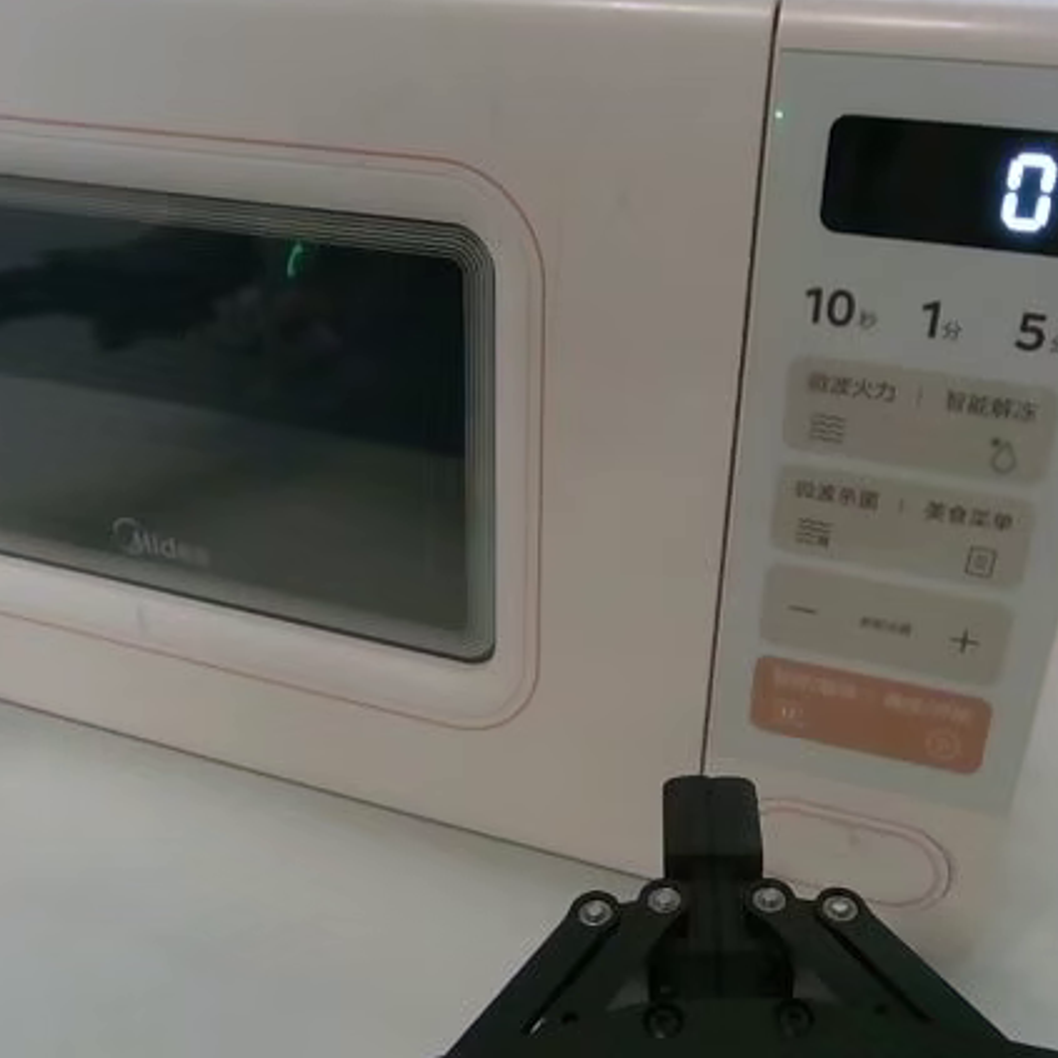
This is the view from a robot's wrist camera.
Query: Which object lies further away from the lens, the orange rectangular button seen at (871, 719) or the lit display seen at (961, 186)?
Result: The orange rectangular button lies farther out.
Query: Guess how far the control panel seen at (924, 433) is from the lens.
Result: 21.9 cm or so.
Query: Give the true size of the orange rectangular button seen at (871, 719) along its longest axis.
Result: I'd guess 5.9 cm.
